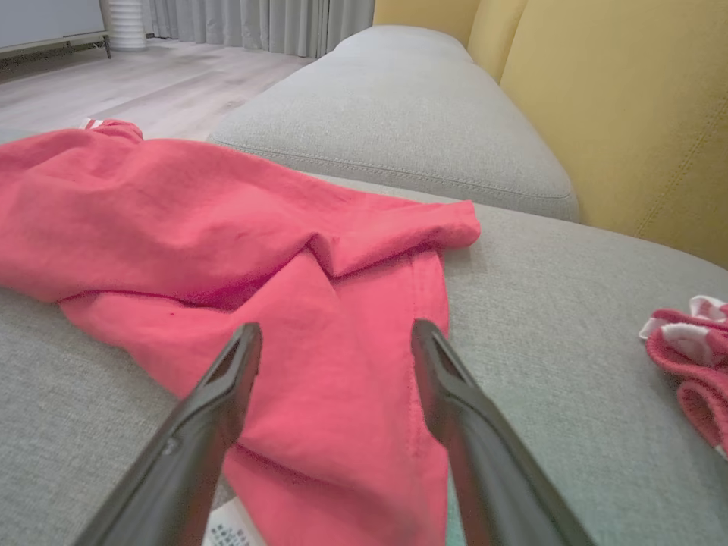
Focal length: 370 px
The range from the camera to the surface at (107, 255) is 0.161 m.
Measured from the camera, the surface at (392, 257) is 0.228 m away.
Of the surface at (164, 324) and the surface at (284, 36), the one farther from the camera is the surface at (284, 36).
The depth of the surface at (185, 26) exceeds that of the surface at (71, 453) by 3.043 m.
Judging by eye, the surface at (333, 238) is 0.218 m from the camera.
Taking depth into account, the surface at (71, 453) and the surface at (164, 324) are 0.055 m apart.
The distance from the surface at (107, 255) to the surface at (185, 26) is 3.904 m.
